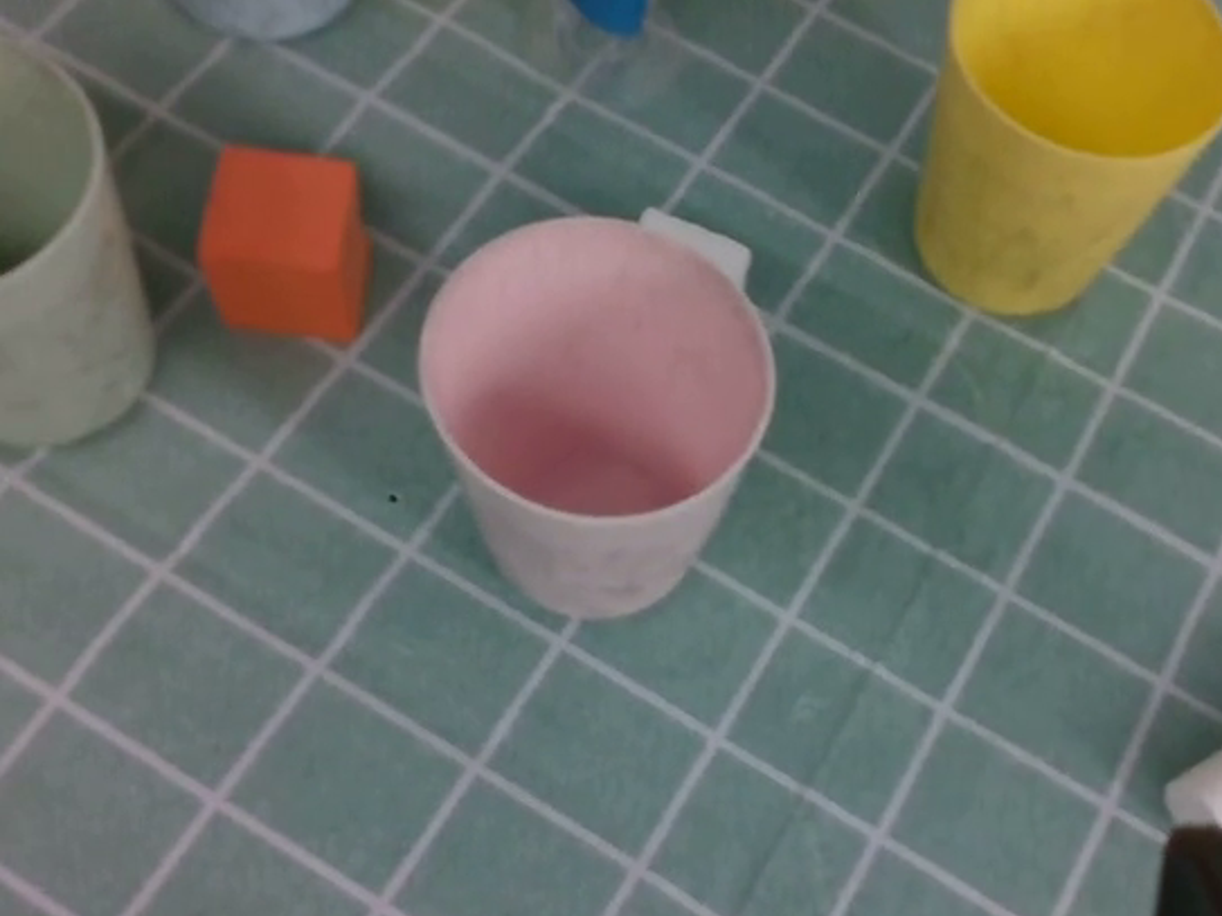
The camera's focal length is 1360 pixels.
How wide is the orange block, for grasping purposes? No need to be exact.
49 millimetres
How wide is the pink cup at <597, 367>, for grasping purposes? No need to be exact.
79 millimetres
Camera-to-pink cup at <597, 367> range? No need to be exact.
365 millimetres
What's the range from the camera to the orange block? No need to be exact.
369 millimetres
